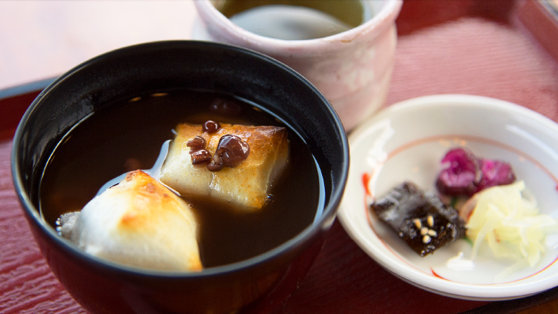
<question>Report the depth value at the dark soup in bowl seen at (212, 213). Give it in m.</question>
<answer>0.23 m.</answer>
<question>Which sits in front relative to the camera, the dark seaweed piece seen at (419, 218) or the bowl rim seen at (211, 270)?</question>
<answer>The bowl rim.</answer>
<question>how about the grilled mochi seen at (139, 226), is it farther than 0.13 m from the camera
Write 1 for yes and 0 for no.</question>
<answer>1</answer>
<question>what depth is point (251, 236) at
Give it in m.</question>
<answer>0.22 m.</answer>
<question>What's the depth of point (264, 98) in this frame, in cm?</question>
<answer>26 cm.</answer>
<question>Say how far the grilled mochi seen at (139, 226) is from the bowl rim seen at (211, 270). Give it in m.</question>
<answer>0.03 m.</answer>
